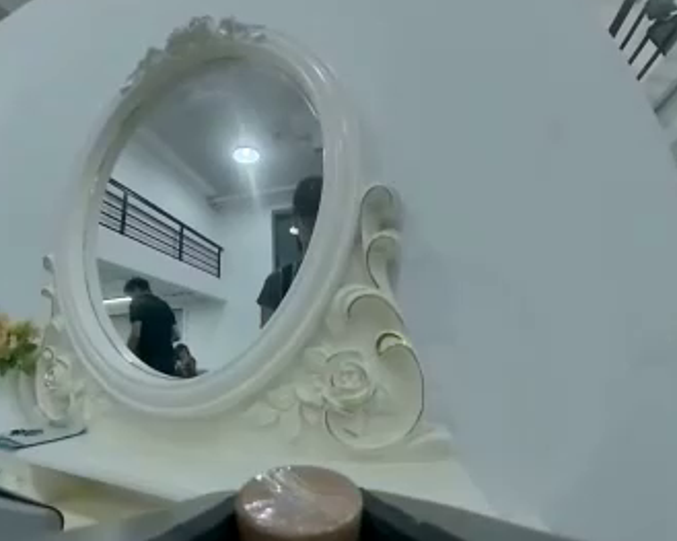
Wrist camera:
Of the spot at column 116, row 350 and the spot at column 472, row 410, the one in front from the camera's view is the spot at column 472, row 410.
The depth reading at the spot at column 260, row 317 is 15.5 inches.
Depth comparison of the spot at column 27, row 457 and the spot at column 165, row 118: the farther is the spot at column 165, row 118.
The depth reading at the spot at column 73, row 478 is 11.5 inches.
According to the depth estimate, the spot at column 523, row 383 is 12.8 inches from the camera.
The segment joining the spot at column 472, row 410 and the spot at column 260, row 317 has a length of 11.3 inches.
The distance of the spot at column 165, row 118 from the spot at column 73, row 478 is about 25.4 inches.
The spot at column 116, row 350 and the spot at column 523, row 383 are 22.8 inches apart.
